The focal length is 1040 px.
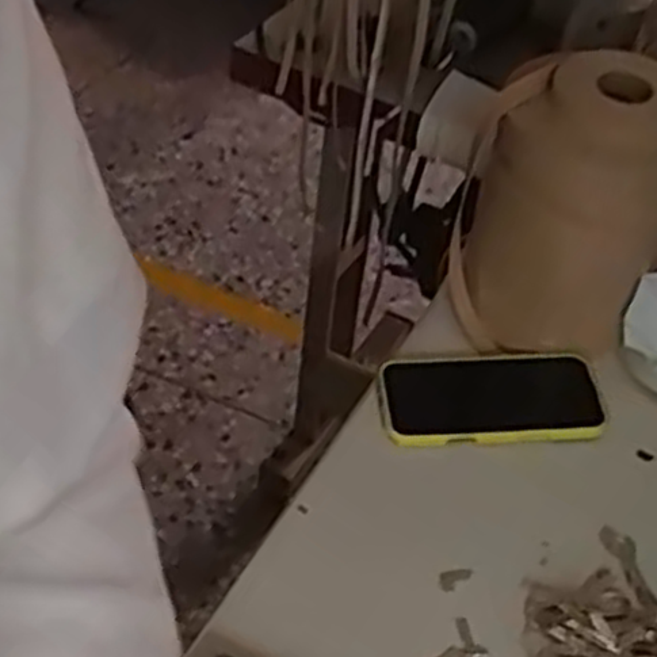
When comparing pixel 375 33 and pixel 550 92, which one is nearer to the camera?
pixel 550 92

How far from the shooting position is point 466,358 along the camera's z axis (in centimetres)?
81.9

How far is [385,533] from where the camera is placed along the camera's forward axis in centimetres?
71.7

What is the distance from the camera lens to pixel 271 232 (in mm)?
2186

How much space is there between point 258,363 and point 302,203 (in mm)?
431

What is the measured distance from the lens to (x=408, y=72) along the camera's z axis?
40.62 inches

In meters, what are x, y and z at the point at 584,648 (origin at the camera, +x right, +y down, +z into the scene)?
(0.155, 0.193, 0.611)

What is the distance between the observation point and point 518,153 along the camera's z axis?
76.3cm

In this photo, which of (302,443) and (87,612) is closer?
(87,612)

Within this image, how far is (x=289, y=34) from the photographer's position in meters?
1.074

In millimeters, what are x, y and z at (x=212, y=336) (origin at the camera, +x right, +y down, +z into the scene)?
(-223, 17, 2005)

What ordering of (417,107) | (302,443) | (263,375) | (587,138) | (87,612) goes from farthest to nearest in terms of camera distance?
(263,375) > (302,443) > (417,107) > (587,138) > (87,612)

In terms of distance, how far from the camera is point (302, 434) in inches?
63.32

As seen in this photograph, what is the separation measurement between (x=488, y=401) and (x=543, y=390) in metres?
0.044

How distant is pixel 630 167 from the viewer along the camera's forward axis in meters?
0.725

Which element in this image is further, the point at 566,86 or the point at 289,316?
the point at 289,316

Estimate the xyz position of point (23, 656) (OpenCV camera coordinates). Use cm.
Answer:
(-9.8, 10.5, 32.7)

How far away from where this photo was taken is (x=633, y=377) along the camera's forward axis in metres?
0.834

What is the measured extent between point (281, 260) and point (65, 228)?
6.005ft

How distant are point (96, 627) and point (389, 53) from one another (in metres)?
0.833

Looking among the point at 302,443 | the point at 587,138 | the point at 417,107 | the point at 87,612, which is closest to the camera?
the point at 87,612

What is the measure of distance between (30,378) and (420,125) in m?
0.780

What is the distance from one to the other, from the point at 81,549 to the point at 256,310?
1.668m
